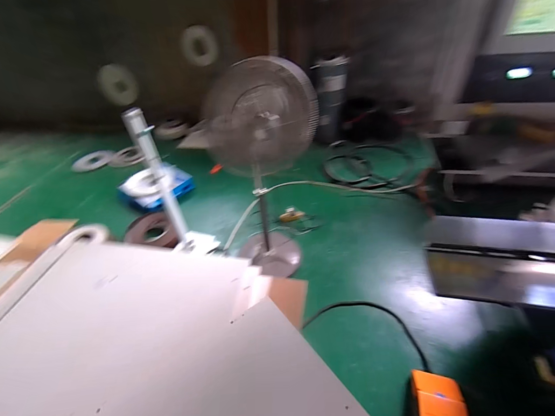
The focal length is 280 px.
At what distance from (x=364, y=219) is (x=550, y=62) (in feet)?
4.725

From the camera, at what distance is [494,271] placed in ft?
3.879

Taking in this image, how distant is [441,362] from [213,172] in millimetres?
2258

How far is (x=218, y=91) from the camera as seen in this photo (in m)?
1.118

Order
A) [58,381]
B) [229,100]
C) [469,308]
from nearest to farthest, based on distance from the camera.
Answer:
1. [58,381]
2. [229,100]
3. [469,308]

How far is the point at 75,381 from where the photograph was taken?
77.6 centimetres

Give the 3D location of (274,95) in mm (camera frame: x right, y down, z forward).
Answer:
(-14, -485, 1198)

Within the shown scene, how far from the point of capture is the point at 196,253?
1.857 meters

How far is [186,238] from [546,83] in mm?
1817

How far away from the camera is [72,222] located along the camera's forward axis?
2.084 m

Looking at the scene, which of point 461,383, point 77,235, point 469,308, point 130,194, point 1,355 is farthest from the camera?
point 130,194

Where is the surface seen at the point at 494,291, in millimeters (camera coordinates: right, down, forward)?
(932, 359, 1192)

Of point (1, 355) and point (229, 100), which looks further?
point (229, 100)

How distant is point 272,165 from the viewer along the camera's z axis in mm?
1501

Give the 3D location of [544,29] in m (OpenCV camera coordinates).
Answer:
(0.674, -0.451, 0.703)

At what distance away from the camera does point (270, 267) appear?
1683mm

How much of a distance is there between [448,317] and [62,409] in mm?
1695

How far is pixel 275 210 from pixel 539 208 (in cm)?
172.0

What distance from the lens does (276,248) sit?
1909 millimetres

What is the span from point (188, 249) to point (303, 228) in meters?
0.827

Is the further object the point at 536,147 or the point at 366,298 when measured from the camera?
the point at 366,298

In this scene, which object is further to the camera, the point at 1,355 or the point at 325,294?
the point at 325,294

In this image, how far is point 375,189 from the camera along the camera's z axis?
90.85 inches
